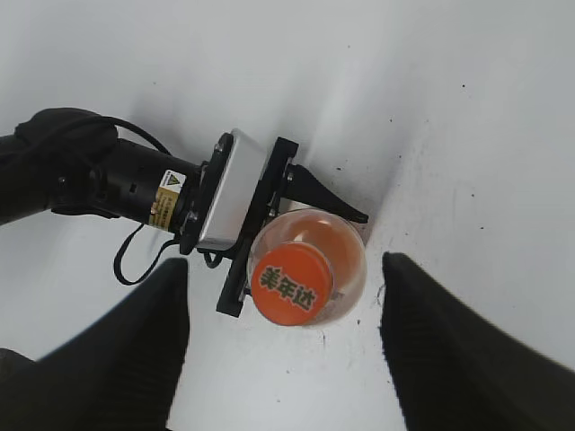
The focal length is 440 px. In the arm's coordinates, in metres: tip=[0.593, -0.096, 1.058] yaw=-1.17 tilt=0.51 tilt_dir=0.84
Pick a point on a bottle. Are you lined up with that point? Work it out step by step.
Bottle: at (306, 260)
Where the gripper would land: (312, 268)
Offset right in the image ≈ -0.002 m
Offset up in the image ≈ 0.003 m
Image right, in the arm's axes = (cos(yaw), sin(yaw)) = (cos(-1.17), sin(-1.17)) = (0.390, -0.921)
Image up, in the arm's axes = (-sin(yaw), cos(yaw)) = (0.921, 0.390)
Move = offset right × image right + offset up × image up = -0.002 × (0.390, -0.921) + 0.003 × (0.921, 0.390) = (0.002, 0.003) m
Target = tip + move = (0.593, -0.096) + (0.002, 0.003) = (0.595, -0.093) m
Length of the move = √(0.002² + 0.003²) = 0.004 m
Lined up (within 0.02 m)? 0.004 < 0.02, so yes
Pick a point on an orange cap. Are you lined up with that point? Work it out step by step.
Orange cap: at (292, 282)
Where the gripper would land: (312, 268)
Offset right in the image ≈ -0.007 m
Offset up in the image ≈ -0.004 m
Image right, in the arm's axes = (cos(yaw), sin(yaw)) = (cos(-1.17), sin(-1.17)) = (0.390, -0.921)
Image up, in the arm's axes = (-sin(yaw), cos(yaw)) = (0.921, 0.390)
Move = offset right × image right + offset up × image up = -0.007 × (0.390, -0.921) + (-0.004) × (0.921, 0.390) = (-0.006, 0.005) m
Target = tip + move = (0.593, -0.096) + (-0.006, 0.005) = (0.587, -0.091) m
Length of the move = √((-0.006)² + 0.005²) = 0.008 m
Lined up (within 0.02 m)? 0.008 < 0.02, so yes
